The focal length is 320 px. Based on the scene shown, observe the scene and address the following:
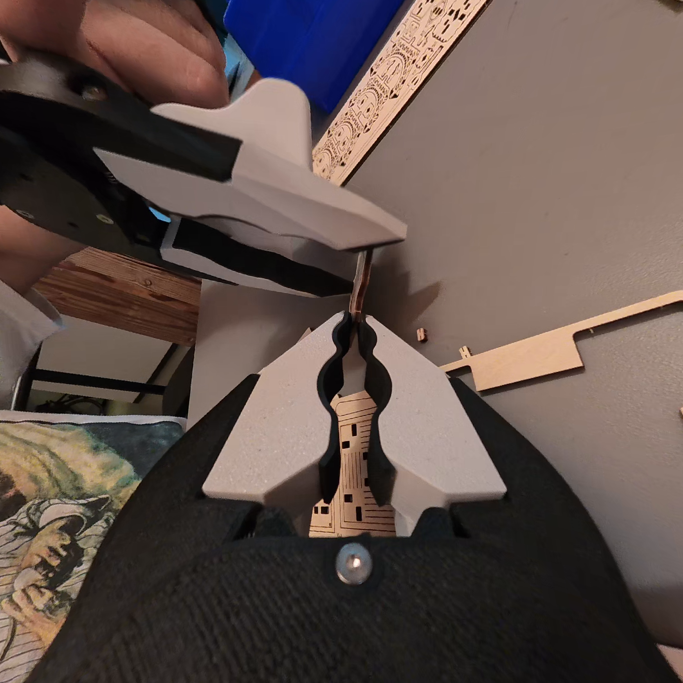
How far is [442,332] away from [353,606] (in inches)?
4.30

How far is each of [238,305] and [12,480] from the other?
0.241m

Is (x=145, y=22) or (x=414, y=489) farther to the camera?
(x=145, y=22)

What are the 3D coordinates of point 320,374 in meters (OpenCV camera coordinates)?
(-0.006, 0.010, 0.095)

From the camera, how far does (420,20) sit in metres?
0.221

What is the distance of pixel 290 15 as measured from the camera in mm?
242

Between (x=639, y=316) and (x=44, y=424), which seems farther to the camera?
(x=44, y=424)

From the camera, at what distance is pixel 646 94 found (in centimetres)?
10.1

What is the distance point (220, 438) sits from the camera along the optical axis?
76 millimetres

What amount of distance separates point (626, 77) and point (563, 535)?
0.151 meters

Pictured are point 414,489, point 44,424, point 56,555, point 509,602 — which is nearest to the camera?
point 509,602

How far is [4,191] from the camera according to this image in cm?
12.4

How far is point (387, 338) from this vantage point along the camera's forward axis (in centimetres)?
11.2

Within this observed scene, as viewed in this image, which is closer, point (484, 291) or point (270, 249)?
point (484, 291)

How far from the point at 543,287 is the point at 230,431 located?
0.111m

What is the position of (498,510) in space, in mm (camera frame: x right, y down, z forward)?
(30, 33, 59)

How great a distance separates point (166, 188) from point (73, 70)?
3.2 cm

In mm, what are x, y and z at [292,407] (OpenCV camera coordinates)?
(-13, 18, 84)

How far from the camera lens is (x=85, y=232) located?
14.5cm

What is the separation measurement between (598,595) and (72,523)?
15.10 inches

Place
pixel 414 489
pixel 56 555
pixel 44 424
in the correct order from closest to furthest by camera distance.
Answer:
1. pixel 414 489
2. pixel 56 555
3. pixel 44 424

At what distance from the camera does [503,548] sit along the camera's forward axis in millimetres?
54

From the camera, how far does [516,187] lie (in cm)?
12.9
